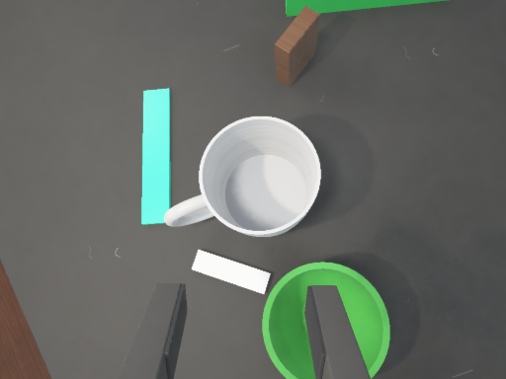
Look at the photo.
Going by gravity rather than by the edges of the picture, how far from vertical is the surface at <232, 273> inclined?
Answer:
Roughly 90 degrees.
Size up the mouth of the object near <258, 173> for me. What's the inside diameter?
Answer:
Roughly 0.080 m.
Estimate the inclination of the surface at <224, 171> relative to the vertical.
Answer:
Roughly 5 degrees.
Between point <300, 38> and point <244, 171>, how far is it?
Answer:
Roughly 0.120 m.
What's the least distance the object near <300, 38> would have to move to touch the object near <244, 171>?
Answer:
Roughly 0.063 m.
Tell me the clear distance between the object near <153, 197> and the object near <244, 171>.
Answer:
Roughly 0.025 m.
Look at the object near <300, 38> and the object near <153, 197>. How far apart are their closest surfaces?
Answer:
Roughly 0.104 m.
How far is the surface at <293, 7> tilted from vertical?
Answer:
Roughly 0 degrees.
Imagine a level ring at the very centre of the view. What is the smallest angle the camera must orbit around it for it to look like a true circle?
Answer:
Roughly 13 degrees.
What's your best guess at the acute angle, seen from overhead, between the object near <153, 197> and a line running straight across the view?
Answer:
Roughly 87 degrees.
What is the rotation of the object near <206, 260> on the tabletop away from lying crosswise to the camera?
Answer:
Roughly 18 degrees.
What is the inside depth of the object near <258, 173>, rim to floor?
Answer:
Roughly 0.071 m.
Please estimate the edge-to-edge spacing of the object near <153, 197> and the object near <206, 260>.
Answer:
Roughly 0.037 m.
